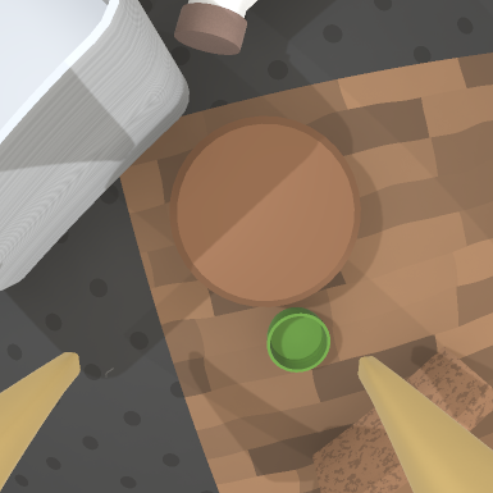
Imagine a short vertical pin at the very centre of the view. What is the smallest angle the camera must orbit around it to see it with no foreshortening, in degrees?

81

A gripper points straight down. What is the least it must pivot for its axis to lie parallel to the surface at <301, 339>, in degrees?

90

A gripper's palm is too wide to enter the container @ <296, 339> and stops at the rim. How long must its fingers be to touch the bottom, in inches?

0.5

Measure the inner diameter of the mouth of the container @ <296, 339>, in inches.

1.1

